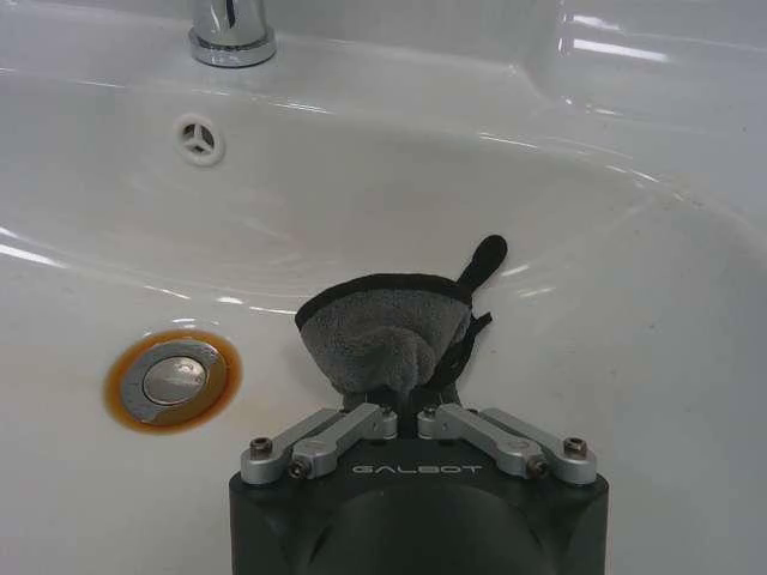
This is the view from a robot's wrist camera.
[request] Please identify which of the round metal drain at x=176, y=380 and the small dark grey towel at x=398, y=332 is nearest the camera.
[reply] The small dark grey towel
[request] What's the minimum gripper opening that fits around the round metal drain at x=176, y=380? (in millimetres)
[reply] 59 millimetres
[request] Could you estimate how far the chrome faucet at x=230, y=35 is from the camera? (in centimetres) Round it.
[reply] 27 centimetres
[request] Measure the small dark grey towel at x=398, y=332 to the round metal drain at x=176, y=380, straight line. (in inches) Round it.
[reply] 6 inches
